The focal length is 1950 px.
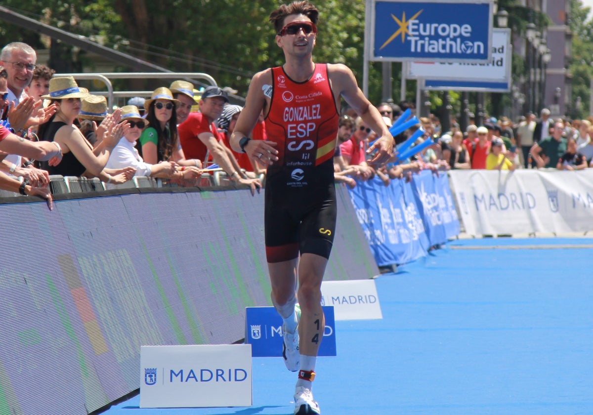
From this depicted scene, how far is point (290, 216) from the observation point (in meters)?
11.7

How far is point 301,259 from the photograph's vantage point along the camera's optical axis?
11.5m

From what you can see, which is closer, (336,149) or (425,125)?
(336,149)

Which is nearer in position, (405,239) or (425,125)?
(405,239)

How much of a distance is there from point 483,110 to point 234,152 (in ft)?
186

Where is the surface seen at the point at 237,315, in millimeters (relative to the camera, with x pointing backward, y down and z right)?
(-15953, 886, -482)

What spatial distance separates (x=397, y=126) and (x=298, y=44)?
1620 cm

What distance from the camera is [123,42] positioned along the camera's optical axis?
183 feet

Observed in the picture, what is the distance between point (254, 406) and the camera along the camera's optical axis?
37.6 feet

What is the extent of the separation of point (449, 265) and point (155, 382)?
1898 cm

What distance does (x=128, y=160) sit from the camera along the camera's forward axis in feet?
55.2

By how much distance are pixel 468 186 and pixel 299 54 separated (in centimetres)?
2898

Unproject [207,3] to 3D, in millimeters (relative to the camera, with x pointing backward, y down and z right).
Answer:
(-54344, -5670, -2481)

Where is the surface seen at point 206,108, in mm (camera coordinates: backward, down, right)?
(-19531, -985, -897)

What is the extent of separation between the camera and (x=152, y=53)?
161 ft

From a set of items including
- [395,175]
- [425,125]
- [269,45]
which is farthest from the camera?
[269,45]

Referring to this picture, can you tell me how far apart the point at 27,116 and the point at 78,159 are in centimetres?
218

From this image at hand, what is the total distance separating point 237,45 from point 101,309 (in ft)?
147

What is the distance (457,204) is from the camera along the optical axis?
40281 mm

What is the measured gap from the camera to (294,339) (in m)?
12.4

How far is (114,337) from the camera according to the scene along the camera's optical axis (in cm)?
1136

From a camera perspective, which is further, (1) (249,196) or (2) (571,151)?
(2) (571,151)

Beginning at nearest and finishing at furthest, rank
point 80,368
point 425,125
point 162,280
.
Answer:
point 80,368
point 162,280
point 425,125
